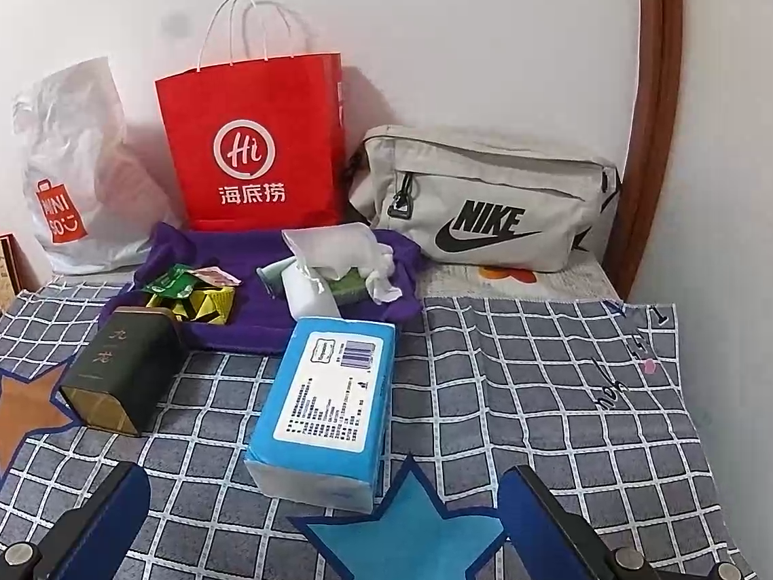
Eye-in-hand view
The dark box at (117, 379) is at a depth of 33 centimeters.
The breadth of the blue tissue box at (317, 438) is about 9 centimeters.
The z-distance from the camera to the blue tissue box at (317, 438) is 29 centimeters.
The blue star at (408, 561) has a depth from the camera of 26 centimeters.
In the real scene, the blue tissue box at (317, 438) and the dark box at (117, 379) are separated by 18 centimeters, point to point.
